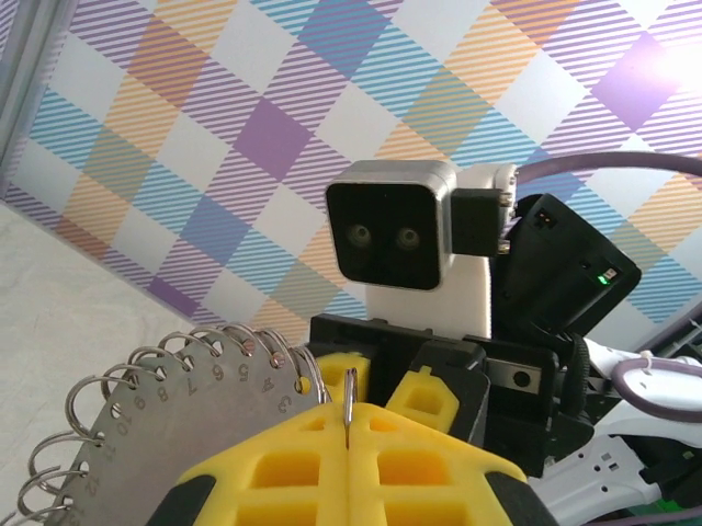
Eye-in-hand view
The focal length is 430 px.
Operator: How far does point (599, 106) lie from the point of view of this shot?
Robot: Approximately 57.0 cm.
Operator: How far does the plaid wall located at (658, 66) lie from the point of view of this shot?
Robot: Approximately 54.6 cm.
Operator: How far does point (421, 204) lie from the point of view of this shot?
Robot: Approximately 14.2 cm.
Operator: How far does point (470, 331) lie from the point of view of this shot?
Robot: Approximately 16.6 cm.
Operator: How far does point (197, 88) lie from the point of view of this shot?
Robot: Approximately 60.4 cm.
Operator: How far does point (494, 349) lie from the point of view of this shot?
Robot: Approximately 16.2 cm.
